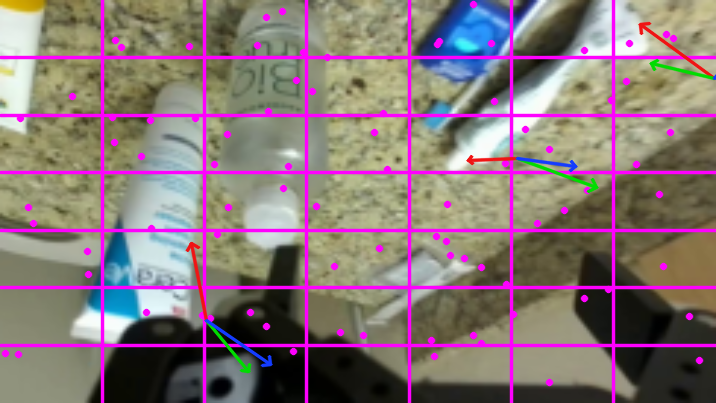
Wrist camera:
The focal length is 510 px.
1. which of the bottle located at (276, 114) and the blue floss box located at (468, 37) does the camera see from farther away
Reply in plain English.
The blue floss box, it's more distant.
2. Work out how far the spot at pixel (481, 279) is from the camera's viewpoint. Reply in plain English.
Estimated at 60.2 cm.
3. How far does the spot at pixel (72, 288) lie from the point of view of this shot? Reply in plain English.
The depth is 151.0 cm.
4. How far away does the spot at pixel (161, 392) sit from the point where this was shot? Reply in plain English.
About 8.9 cm.
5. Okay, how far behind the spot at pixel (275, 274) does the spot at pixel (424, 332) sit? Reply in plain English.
By about 51.1 cm.
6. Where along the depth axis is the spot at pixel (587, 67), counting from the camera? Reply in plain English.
About 39.1 cm.
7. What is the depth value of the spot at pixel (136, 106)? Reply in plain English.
38.9 cm.
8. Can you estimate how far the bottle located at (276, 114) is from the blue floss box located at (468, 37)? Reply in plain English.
The distance is about 14.9 cm.
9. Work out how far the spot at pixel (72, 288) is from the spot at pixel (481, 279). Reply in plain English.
135.7 cm
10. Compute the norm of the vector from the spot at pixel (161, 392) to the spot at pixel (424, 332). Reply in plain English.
Around 58.4 cm, point to point.
